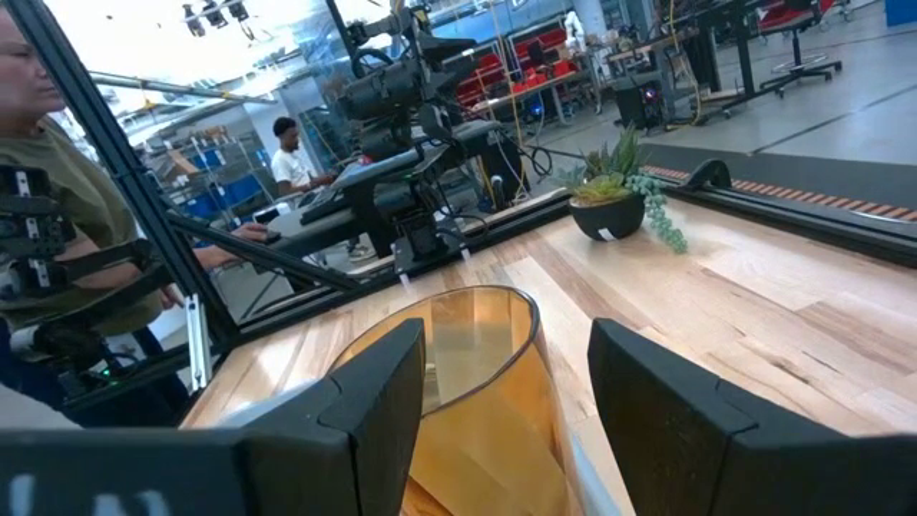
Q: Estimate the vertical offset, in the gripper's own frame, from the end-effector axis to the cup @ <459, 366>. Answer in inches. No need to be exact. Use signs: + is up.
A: -2
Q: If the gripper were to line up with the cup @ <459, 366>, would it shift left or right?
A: left
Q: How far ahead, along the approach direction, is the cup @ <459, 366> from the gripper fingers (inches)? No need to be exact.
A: 3
